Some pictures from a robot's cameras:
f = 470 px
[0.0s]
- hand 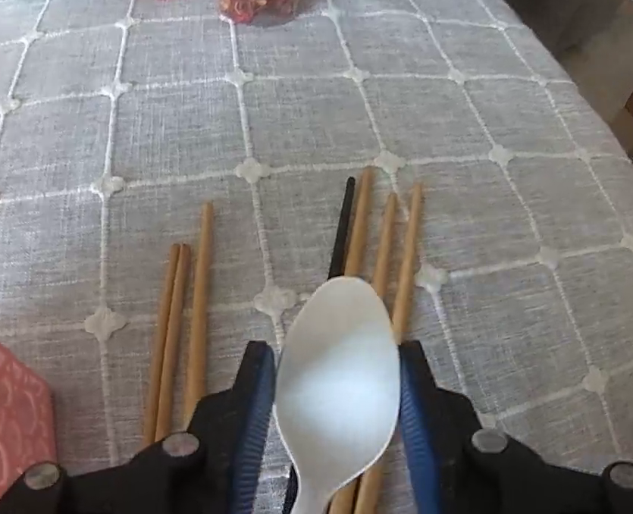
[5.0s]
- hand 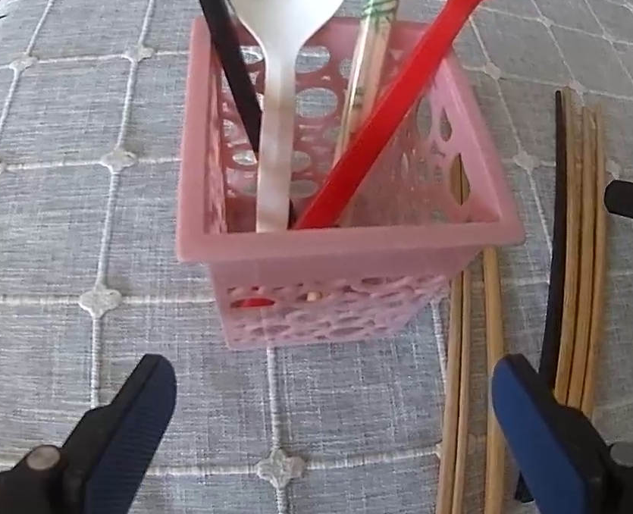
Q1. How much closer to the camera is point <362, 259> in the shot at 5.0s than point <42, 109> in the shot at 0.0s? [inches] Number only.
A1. 4.8

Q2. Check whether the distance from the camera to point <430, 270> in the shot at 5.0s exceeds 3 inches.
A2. Yes

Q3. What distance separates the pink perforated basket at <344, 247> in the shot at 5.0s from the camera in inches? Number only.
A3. 3.7

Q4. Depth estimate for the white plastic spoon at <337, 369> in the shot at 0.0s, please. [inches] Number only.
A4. 4.8

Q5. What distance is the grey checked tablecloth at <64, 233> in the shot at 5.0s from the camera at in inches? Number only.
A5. 7.3

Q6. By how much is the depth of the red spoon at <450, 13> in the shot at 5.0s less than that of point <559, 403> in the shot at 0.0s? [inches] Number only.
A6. 2.8

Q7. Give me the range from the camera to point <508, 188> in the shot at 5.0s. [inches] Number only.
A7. 4.1

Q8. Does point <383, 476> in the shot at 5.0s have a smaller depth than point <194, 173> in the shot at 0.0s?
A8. Yes

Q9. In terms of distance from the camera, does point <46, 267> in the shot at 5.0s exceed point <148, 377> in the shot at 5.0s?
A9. Yes

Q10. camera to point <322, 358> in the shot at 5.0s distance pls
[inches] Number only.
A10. 7.2

